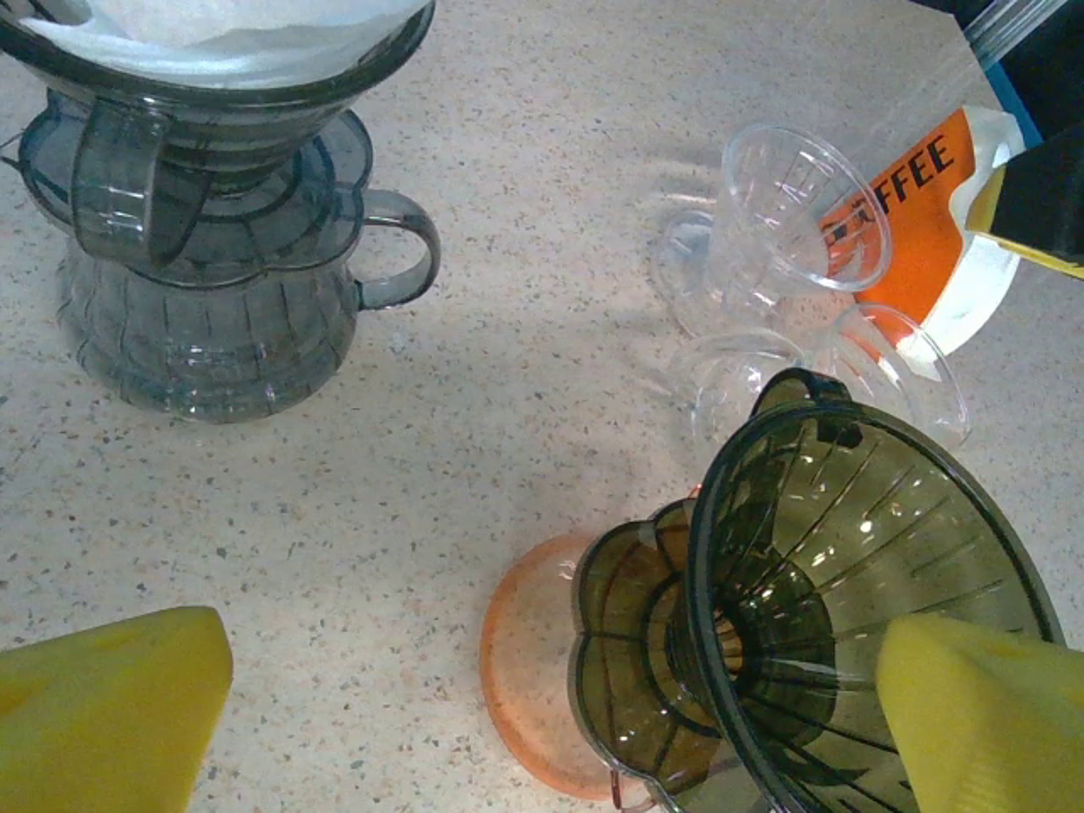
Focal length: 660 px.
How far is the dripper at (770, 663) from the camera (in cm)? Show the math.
Actual span: about 12.0 cm
Edges: (642, 779), (975, 479)
Apparent span = sqrt((975 - 642)^2 + (779 - 479)^2) = 448 px
Distance = focal length * actual span / apparent span = 660 * 12.0 / 448 = 17.7 cm
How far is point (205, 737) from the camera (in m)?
0.090
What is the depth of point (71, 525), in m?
0.233
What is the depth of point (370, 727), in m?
0.244
